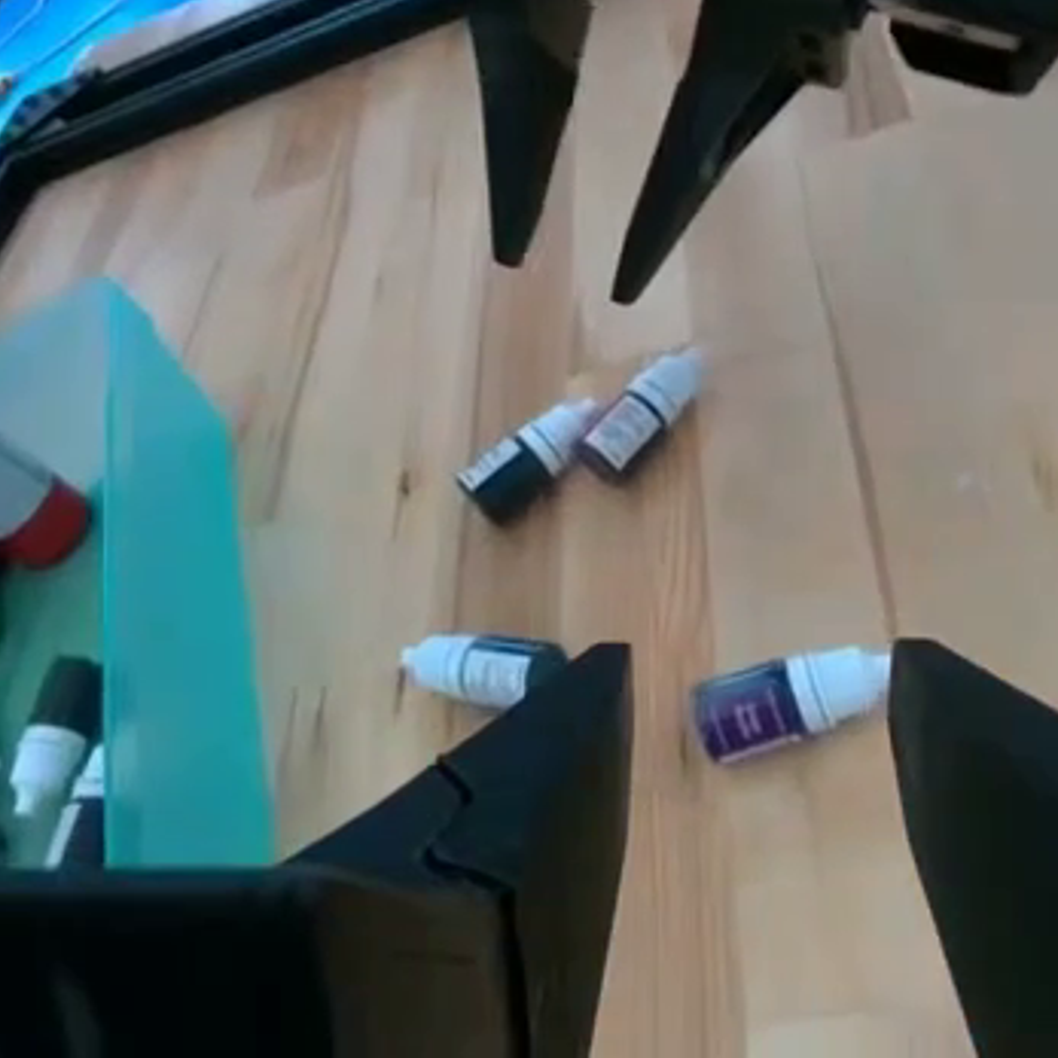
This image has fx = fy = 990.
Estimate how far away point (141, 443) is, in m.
0.300
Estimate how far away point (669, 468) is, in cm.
29.5
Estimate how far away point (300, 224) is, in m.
0.455
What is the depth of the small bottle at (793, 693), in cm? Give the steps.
Actual size ≈ 1.8 cm
Edge pixels: (783, 659), (806, 735)
Size in the image = √((806 - 783)² + (735 - 659)²) = 79 px
Depth = focal length · actual size / size in the image = 990 · 1.8 / 79 = 22.6 cm
